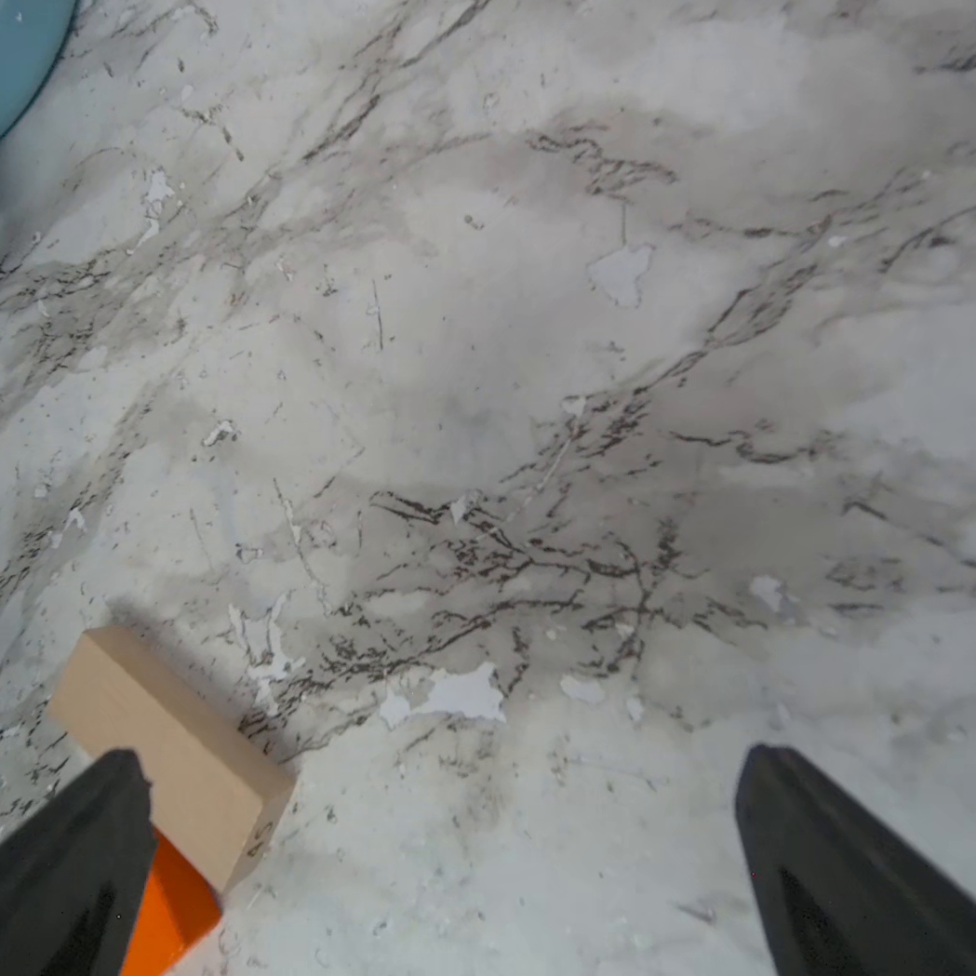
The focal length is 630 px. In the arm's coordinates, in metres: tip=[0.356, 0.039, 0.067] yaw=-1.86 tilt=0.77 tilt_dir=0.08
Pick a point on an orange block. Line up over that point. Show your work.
Orange block: pixel (181, 910)
Where the gripper would land: (518, 721)
Offset right in the picture ~ -0.085 m
Offset up in the picture ~ -0.046 m
Picture right, in the arm's axes = (cos(yaw), sin(yaw)) = (cos(-1.86), sin(-1.86)) = (-0.285, -0.958)
Picture up, in the arm's axes = (-sin(yaw), cos(yaw)) = (0.958, -0.285)
Move = offset right * picture right + offset up * picture up = -0.085 * (-0.285, -0.958) + (-0.046) * (0.958, -0.285) = (-0.020, 0.095) m
Target = tip + move = (0.356, 0.039) + (-0.020, 0.095) = (0.336, 0.134) m
Distance to move = sqrt((-0.020)**2 + 0.095**2) = 0.097 m
Lined up before moving (within 0.02 m)? 0.097 >= 0.02, so no
